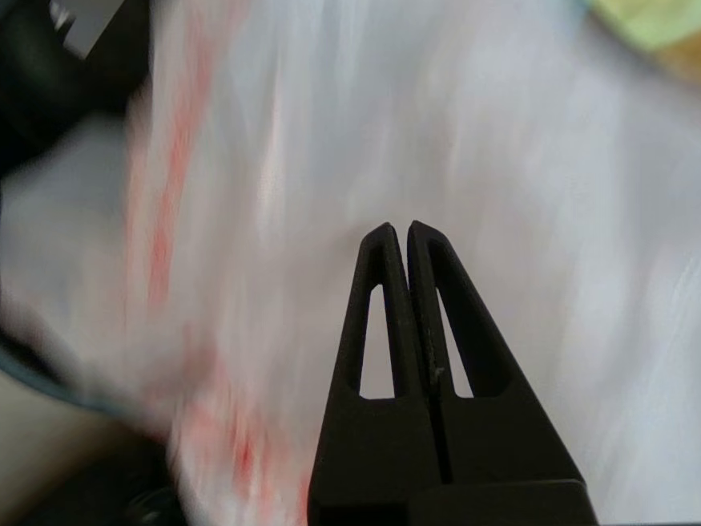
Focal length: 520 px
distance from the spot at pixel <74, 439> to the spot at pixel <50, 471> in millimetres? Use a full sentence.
A straight line from the spot at pixel <74, 439> to the spot at pixel <50, 471> would be 48 mm long.

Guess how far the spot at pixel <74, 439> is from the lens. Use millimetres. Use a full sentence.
By my estimate, the spot at pixel <74, 439> is 599 mm from the camera.

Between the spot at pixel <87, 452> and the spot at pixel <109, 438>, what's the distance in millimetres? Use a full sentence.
The 3D distance between the spot at pixel <87, 452> and the spot at pixel <109, 438> comes to 28 mm.

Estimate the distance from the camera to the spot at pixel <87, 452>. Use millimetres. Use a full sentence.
Seen from the camera, the spot at pixel <87, 452> lies at a depth of 619 mm.

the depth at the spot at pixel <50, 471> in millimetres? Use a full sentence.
The spot at pixel <50, 471> lies at roughly 602 mm from the camera.

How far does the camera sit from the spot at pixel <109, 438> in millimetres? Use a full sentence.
Seen from the camera, the spot at pixel <109, 438> lies at a depth of 626 mm.

